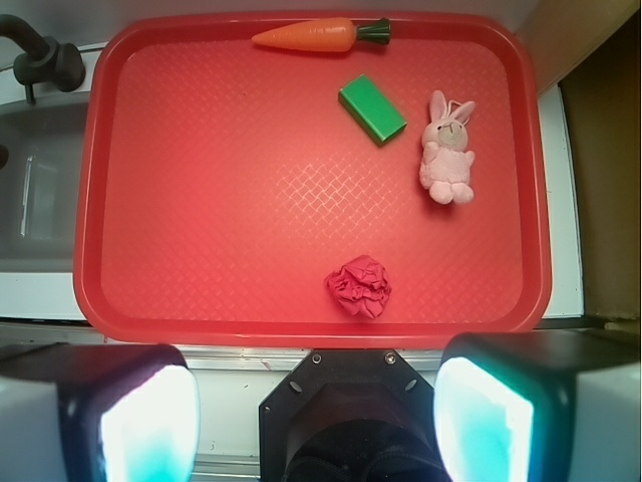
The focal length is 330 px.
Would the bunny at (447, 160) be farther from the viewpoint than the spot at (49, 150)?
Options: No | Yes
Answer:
No
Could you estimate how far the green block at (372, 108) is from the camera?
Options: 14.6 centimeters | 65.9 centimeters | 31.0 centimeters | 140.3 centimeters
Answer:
31.0 centimeters
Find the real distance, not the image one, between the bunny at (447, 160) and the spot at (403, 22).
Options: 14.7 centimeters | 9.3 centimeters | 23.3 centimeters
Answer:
14.7 centimeters
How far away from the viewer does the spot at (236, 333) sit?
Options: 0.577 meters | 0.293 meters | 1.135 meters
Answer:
0.293 meters
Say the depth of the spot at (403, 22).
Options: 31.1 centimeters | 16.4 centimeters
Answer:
31.1 centimeters
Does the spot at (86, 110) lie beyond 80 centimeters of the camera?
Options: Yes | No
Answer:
No
